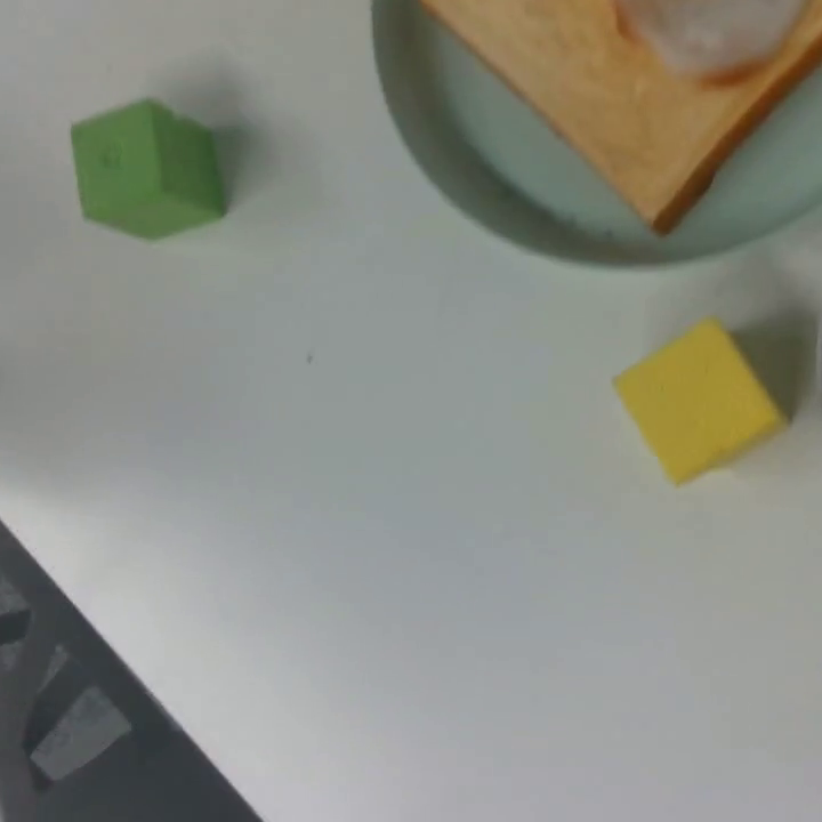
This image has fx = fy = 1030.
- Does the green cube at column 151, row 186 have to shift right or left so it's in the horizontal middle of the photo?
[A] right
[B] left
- A
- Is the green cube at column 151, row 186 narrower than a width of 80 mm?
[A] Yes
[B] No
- A
